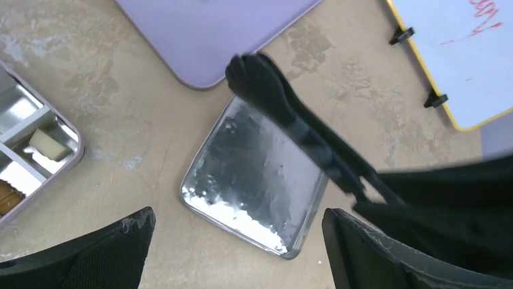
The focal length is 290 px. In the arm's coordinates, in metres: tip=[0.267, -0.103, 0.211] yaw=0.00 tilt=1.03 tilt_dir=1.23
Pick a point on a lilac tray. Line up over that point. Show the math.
Lilac tray: at (197, 32)
Spot straight below the gripper: (164, 204)
Offset right in the picture ≈ 0.028 m
Offset up in the picture ≈ 0.206 m
Picture right, in the arm's axes = (cos(yaw), sin(yaw)) = (cos(0.00), sin(0.00)) = (1.000, 0.000)
Picture up, in the arm's axes = (-sin(yaw), cos(yaw)) = (0.000, 1.000)
Move = offset right × picture right + offset up × picture up = 0.028 × (1.000, 0.000) + 0.206 × (0.000, 1.000) = (0.028, 0.206) m
Target = tip + move = (0.267, -0.103) + (0.028, 0.206) = (0.295, 0.103) m
Length of the move = √(0.028² + 0.206²) = 0.208 m
Lined up before moving (within 0.02 m)? 0.208 ≥ 0.02, so no
